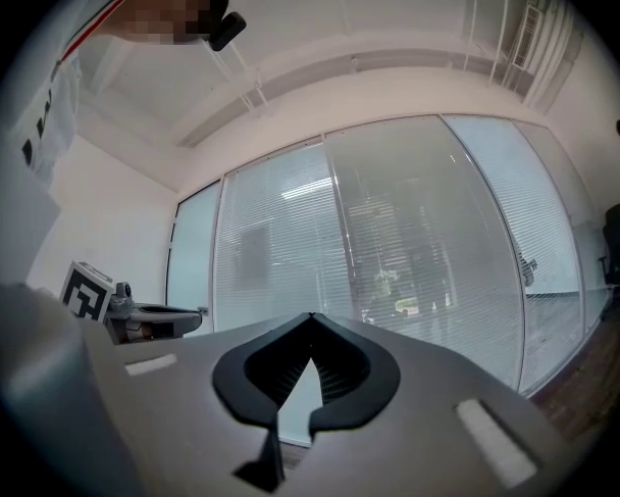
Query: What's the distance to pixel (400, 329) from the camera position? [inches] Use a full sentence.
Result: In camera coordinates, pixel (400, 329) has a depth of 21.4 in.
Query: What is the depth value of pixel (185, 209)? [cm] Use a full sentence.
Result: The depth of pixel (185, 209) is 136.2 cm.
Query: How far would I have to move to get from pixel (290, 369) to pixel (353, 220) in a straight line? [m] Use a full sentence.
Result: The actual distance between pixel (290, 369) and pixel (353, 220) is close to 0.709 m.
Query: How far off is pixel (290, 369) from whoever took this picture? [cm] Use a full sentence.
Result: The distance between the lens and pixel (290, 369) is 8.2 cm.
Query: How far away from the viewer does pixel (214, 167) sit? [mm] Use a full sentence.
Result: The z-distance from the camera to pixel (214, 167) is 1316 mm.
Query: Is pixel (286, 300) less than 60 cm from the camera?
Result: no
